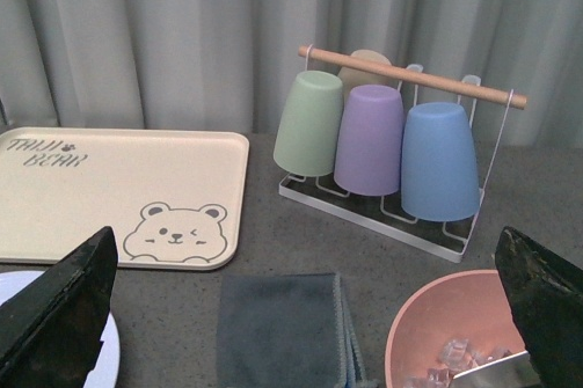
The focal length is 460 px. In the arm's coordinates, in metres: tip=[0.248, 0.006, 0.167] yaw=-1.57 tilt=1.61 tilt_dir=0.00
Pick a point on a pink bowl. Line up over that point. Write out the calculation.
Pink bowl: at (457, 345)
Going straight down, the gripper lands: below the image
Error right in the image ≈ 0.146 m
Error up in the image ≈ 0.171 m
Image right, in the arm's axes = (cos(yaw), sin(yaw)) = (cos(-1.57), sin(-1.57)) = (0.001, -1.000)
Image up, in the arm's axes = (-sin(yaw), cos(yaw)) = (1.000, 0.001)
Move = error right × image right + error up × image up = 0.146 × (0.001, -1.000) + 0.171 × (1.000, 0.001) = (0.171, -0.146) m
New position = tip + move = (0.248, 0.006) + (0.171, -0.146) = (0.419, -0.140) m
Length of the move = √(0.171² + (-0.146)²) = 0.225 m
Lined up before the move (within 0.02 m)? 0.225 ≥ 0.02, so no
